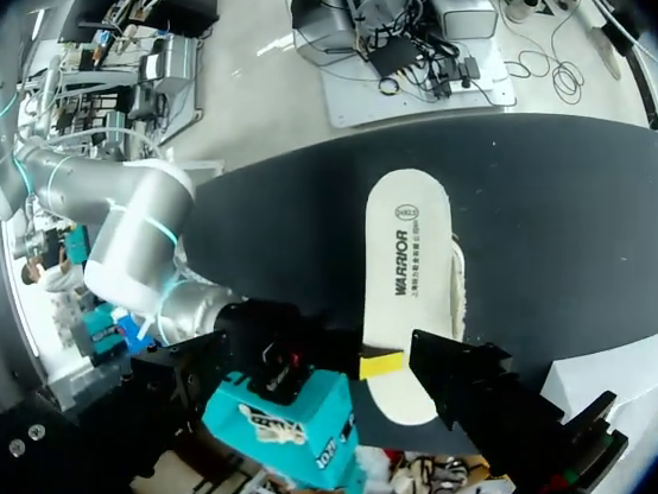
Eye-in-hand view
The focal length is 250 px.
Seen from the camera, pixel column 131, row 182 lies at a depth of 21.0 centimeters.
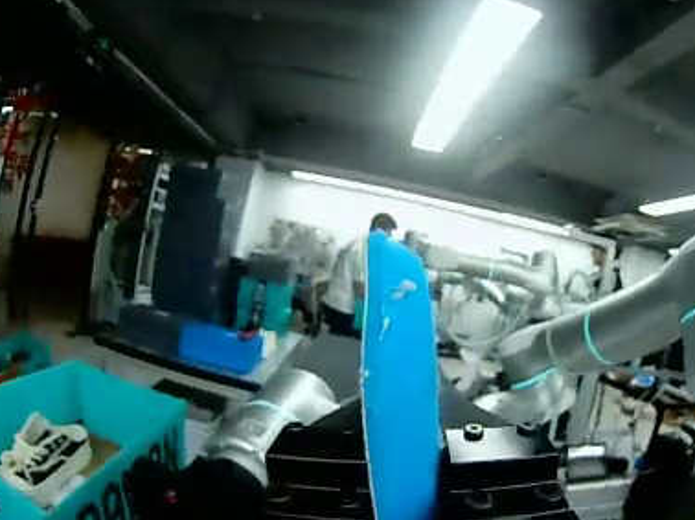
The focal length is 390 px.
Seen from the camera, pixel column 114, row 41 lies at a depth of 248.0 centimeters.
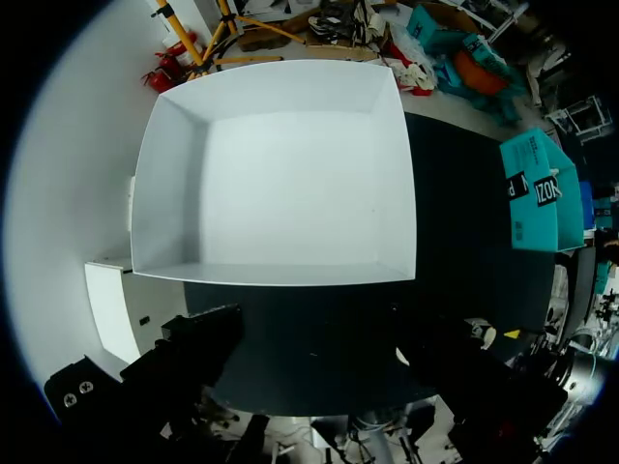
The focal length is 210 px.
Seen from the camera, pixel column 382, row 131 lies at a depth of 28.5 centimeters.
